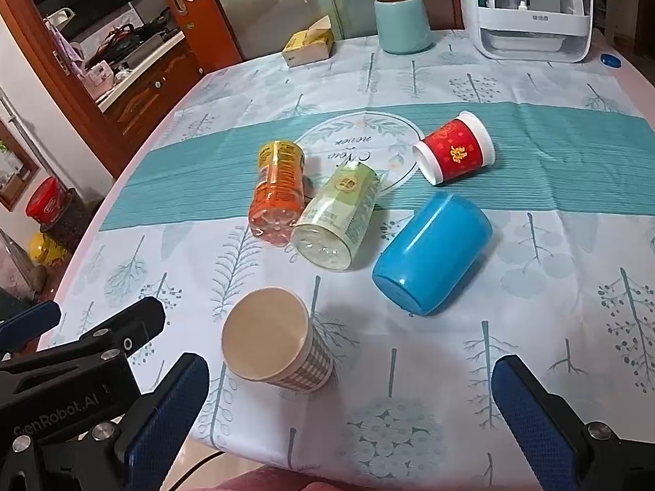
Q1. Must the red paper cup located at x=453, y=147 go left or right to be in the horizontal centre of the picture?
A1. Left

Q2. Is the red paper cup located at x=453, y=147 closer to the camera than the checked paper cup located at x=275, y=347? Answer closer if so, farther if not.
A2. Farther

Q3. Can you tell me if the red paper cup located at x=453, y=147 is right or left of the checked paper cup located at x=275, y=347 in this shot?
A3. Right

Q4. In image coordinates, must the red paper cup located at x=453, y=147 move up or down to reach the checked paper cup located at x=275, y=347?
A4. Down

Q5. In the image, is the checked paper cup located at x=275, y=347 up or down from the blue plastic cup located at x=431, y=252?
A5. Down

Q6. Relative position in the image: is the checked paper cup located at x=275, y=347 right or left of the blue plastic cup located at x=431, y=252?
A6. Left

